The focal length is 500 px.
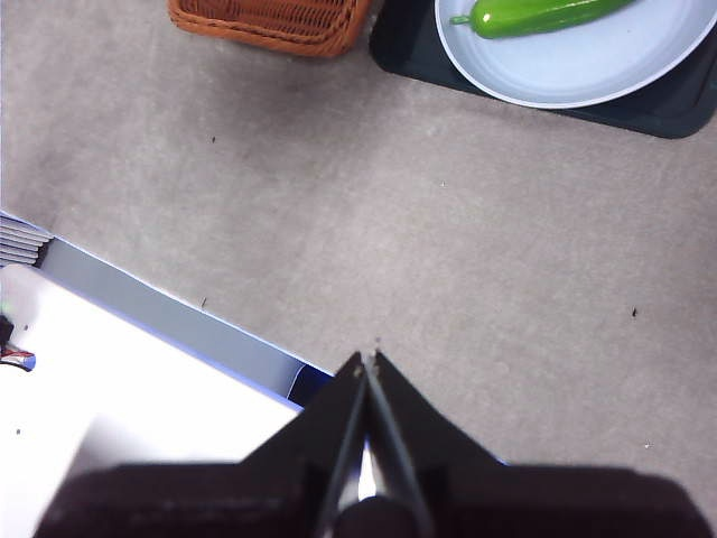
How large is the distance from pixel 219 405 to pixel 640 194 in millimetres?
369

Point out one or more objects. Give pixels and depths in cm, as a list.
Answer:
- plate [584,62]: 37.4 cm

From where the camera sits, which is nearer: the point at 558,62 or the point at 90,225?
the point at 558,62

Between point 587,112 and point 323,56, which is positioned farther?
point 323,56

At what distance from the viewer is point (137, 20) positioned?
55.4 centimetres

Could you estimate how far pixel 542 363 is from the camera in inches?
13.91

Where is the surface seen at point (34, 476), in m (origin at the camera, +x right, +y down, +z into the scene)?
(-0.324, 0.204, 0.491)

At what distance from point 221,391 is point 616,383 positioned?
0.311 metres

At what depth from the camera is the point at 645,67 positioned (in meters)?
0.348

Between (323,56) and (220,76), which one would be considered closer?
(323,56)

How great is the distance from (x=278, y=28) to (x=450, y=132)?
19.9 cm

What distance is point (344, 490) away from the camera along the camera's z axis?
0.091 metres

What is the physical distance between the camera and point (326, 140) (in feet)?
1.458

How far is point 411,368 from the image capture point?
384mm

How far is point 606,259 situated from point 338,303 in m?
0.202

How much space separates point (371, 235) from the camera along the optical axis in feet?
1.361

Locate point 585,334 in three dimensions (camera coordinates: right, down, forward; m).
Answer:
(0.149, 0.046, 0.347)

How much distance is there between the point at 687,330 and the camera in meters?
0.327
